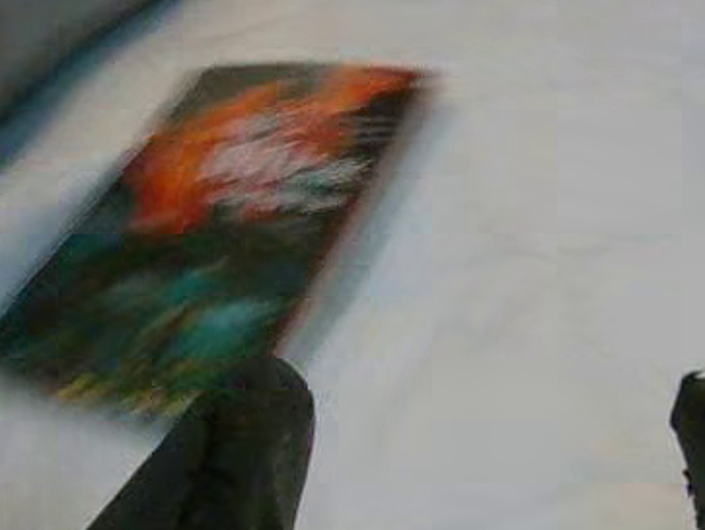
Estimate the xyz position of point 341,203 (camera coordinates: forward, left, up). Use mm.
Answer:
(311, 4, 23)

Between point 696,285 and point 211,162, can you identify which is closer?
point 696,285

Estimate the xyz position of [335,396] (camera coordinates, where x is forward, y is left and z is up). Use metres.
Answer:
(0.261, 0.005, -0.044)

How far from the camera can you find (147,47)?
16.84 inches

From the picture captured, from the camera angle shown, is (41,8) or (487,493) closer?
(487,493)

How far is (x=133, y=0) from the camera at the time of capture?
46.4 cm

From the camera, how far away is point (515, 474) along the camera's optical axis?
22.8 cm

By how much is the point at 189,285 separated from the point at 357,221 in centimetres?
6.8

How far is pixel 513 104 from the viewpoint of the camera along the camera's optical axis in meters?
0.333

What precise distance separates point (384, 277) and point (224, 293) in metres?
0.060

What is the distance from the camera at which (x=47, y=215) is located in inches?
13.99

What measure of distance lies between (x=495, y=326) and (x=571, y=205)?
6.0 centimetres

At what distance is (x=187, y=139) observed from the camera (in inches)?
14.28

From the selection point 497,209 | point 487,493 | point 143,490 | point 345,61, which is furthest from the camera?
point 345,61

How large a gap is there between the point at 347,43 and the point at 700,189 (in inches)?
7.30

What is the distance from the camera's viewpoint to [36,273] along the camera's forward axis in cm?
33.3

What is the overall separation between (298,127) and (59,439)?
0.518 feet

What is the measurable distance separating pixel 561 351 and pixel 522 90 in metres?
0.135

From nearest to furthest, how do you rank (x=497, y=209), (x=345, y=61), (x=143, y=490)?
(x=143, y=490) < (x=497, y=209) < (x=345, y=61)

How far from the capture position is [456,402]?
249mm

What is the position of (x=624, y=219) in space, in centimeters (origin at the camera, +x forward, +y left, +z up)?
(27.9, -9.9, 1.7)

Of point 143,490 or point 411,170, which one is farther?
point 411,170

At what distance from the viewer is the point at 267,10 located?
0.425 meters
